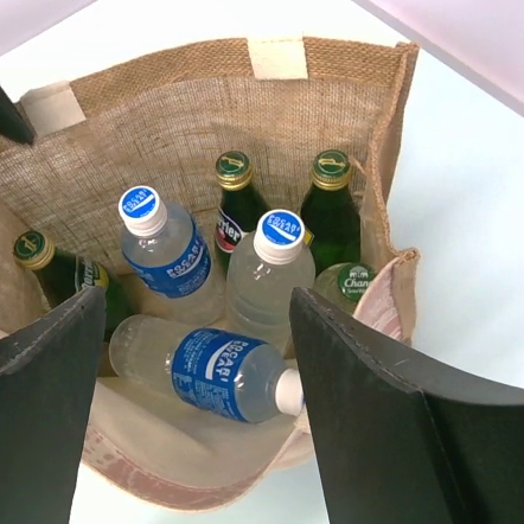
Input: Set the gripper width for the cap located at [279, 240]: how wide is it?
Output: 3.0cm
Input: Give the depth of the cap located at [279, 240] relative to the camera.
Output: 28.8cm
